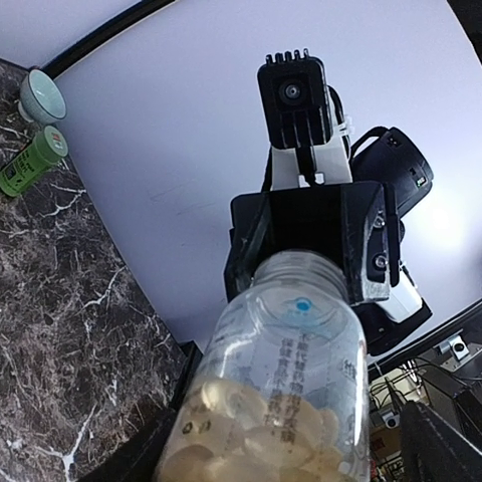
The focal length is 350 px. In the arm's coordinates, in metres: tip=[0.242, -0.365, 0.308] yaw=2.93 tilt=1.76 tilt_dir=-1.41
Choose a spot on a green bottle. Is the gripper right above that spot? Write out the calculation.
Green bottle: at (44, 153)
Where the gripper would land: left of the picture
Error right in the picture ≈ -0.301 m, after correcting for the viewing angle (in raw pixels, the point is right of the landing spot)
Error up in the picture ≈ 0.259 m
Picture right, in the arm's axes = (cos(yaw), sin(yaw)) = (cos(2.93), sin(2.93)) = (-0.978, 0.210)
Picture up, in the arm's axes = (-sin(yaw), cos(yaw)) = (-0.210, -0.978)
Move = error right × picture right + error up × picture up = -0.301 × (-0.978, 0.210) + 0.259 × (-0.210, -0.978) = (0.240, -0.317) m
New position = tip + move = (0.242, -0.365) + (0.240, -0.317) = (0.482, -0.682) m
Distance to move = √(0.240² + (-0.317)²) = 0.398 m
Lined up (within 0.02 m)? 0.398 ≥ 0.02, so no
